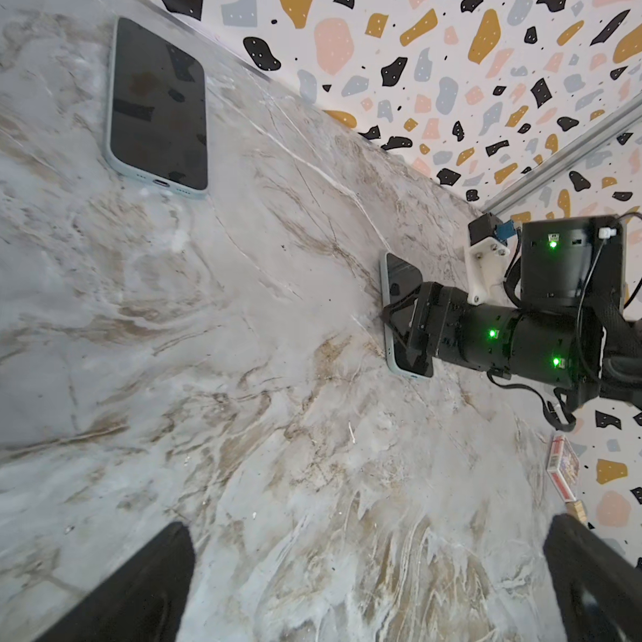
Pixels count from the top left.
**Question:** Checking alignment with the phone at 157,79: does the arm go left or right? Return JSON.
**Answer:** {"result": "left"}

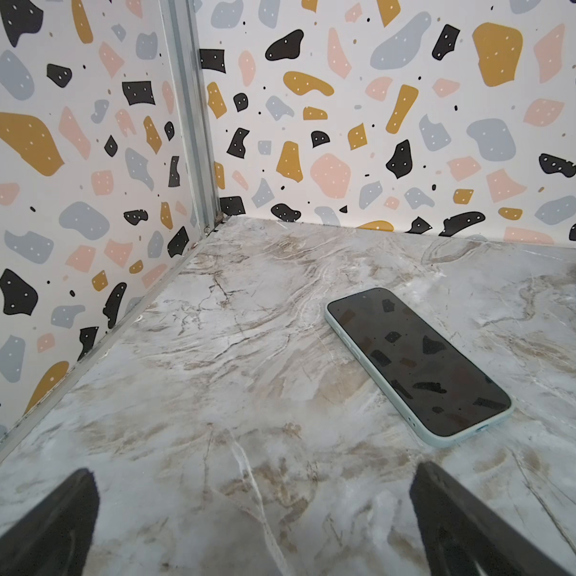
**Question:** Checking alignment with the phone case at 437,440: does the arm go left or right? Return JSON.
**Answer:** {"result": "right"}

